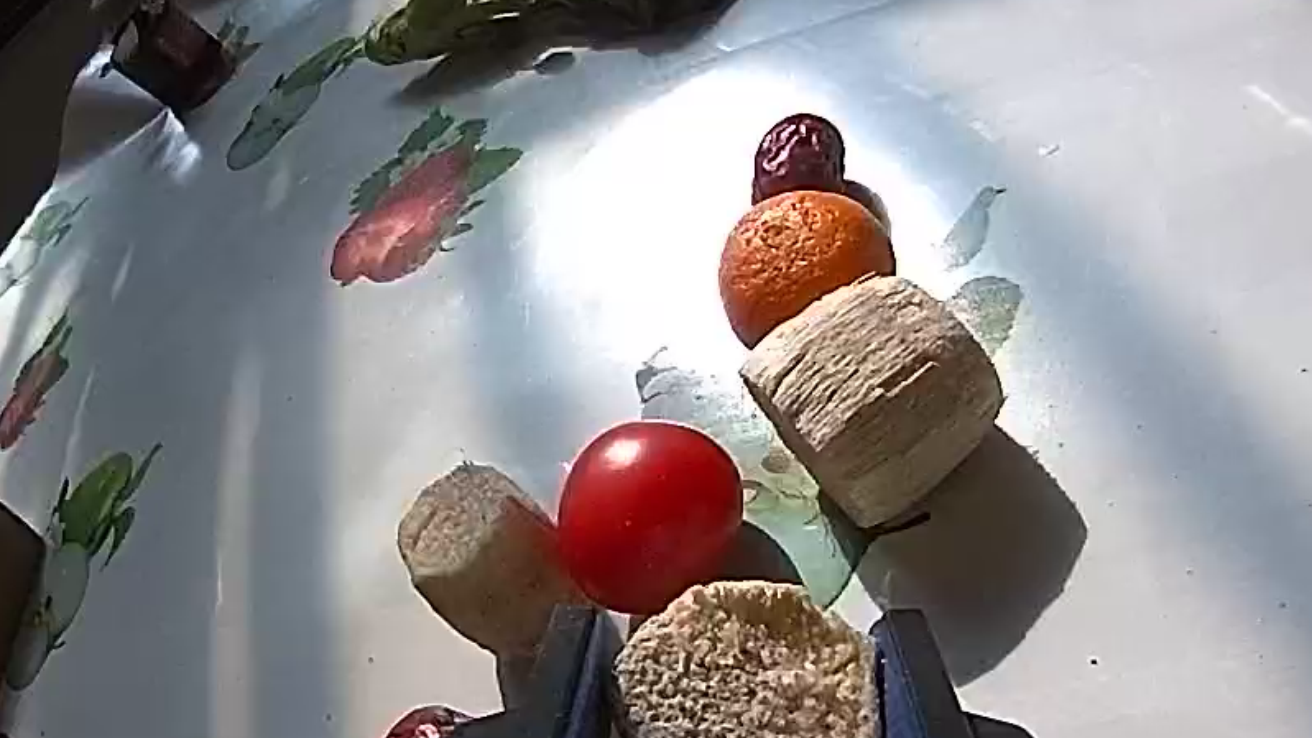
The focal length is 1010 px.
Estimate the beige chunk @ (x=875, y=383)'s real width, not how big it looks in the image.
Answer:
It measures about 3.2 cm.
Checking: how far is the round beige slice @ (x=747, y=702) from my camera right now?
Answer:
Roughly 10.8 cm from the viewpoint.
